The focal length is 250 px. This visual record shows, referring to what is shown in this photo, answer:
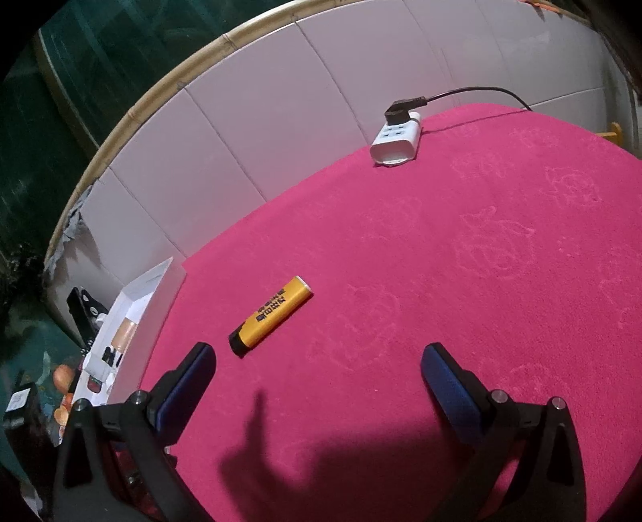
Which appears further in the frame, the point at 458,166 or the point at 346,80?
the point at 346,80

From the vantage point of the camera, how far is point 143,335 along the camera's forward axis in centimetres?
26.1

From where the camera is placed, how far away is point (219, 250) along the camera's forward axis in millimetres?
360

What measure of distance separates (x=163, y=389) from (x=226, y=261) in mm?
266

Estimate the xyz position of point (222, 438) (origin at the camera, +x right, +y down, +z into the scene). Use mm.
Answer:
(-68, 119, 137)

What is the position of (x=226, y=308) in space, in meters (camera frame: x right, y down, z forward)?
(-0.094, 0.038, 0.242)

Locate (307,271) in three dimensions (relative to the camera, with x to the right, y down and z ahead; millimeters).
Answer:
(-9, 0, 215)

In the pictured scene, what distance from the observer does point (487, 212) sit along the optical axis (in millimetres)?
151

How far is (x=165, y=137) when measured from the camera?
295 mm

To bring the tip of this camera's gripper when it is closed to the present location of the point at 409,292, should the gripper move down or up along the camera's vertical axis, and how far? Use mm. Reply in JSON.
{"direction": "up", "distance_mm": 23}

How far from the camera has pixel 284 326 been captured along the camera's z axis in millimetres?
184

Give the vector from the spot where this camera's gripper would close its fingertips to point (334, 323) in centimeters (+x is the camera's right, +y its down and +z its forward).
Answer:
(0.9, -0.2, 3.3)

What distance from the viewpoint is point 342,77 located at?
287 mm

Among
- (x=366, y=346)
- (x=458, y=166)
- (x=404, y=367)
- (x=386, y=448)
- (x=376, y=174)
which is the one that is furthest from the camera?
(x=376, y=174)

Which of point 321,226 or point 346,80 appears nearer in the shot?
point 321,226

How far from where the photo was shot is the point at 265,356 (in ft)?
0.565

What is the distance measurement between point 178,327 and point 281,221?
0.190m

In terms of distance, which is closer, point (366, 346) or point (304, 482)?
point (304, 482)

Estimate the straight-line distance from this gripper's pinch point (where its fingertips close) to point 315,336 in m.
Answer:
0.034

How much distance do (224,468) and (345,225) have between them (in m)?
0.227

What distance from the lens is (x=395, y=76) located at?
0.288 meters

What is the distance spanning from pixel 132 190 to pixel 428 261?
46.1cm

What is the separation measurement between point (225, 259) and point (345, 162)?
0.223 m

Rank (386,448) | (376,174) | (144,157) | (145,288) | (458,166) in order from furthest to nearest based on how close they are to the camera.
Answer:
(145,288)
(144,157)
(376,174)
(458,166)
(386,448)

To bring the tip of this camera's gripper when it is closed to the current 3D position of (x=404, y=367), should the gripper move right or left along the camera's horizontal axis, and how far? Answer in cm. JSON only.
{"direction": "right", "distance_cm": 4.4}

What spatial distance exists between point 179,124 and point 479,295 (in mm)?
426

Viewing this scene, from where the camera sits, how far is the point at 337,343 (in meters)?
0.150
